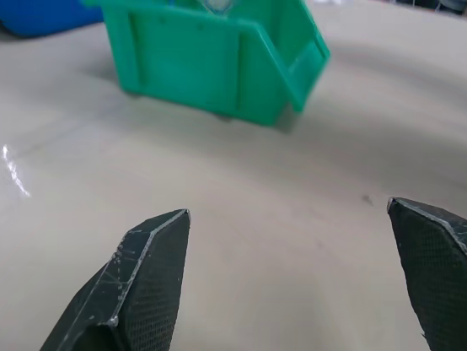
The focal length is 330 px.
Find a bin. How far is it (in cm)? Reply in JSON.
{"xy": [217, 55], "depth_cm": 23.8}
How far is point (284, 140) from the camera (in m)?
0.26
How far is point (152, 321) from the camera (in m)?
0.07
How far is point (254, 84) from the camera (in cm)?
24.5
